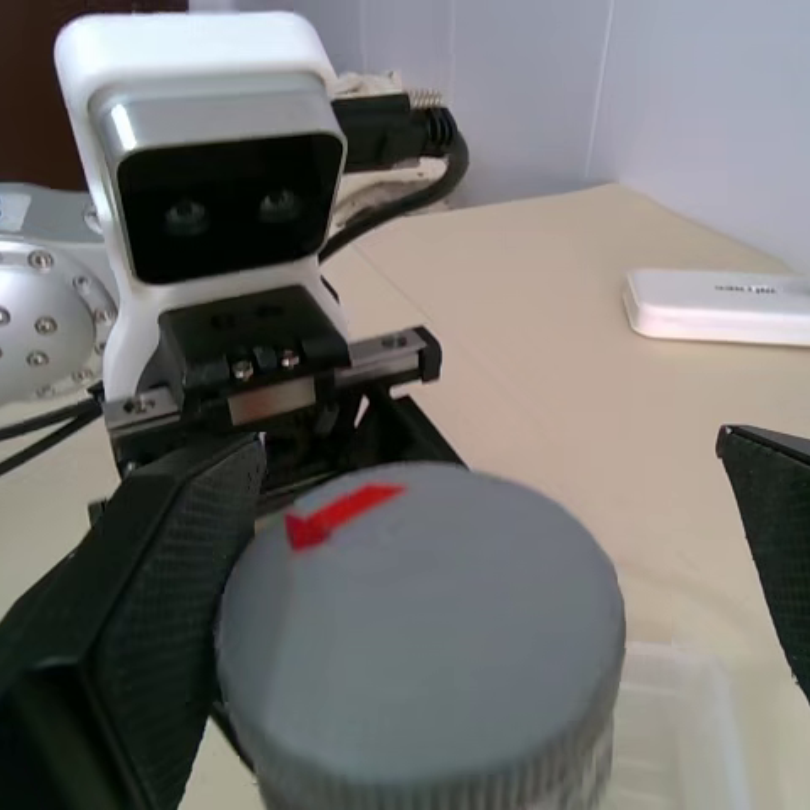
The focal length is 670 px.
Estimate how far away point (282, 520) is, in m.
0.09
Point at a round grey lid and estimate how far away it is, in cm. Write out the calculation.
Position in the image: (409, 657)
Edges: (216, 638), (623, 634)
Size in the image = √((623 − 216)² + (638 − 634)²) = 407 px
True size ≈ 4.7 cm
Depth = focal length × true size / size in the image = 670 × 4.7 / 407 = 7.7 cm
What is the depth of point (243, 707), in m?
0.07
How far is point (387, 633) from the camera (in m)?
0.07
